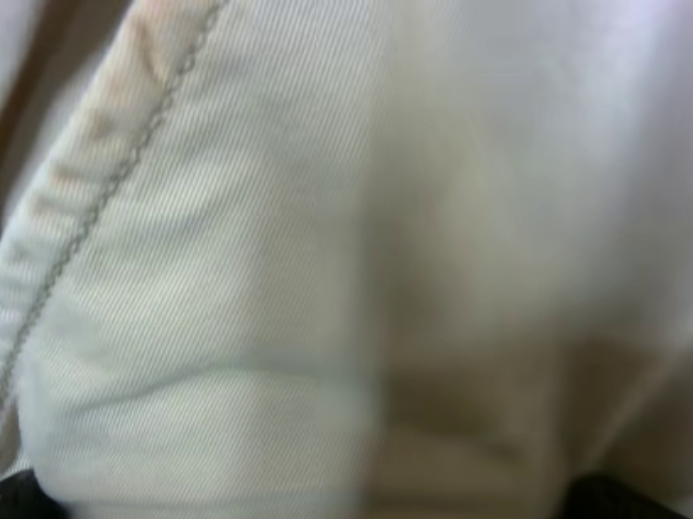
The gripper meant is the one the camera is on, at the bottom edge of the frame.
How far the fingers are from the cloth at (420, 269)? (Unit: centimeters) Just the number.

4.4

